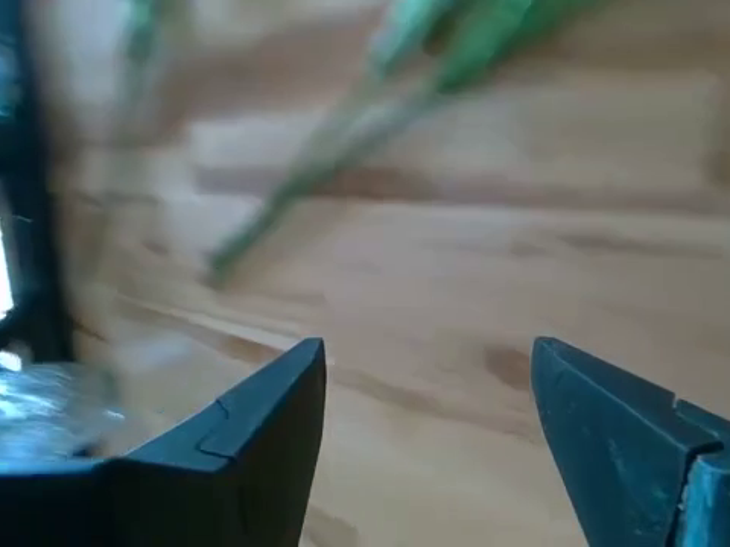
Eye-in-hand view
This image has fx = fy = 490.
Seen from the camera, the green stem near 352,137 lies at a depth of 23.5 cm.
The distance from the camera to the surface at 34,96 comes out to 44.5 cm.
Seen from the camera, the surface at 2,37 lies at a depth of 43.4 cm.
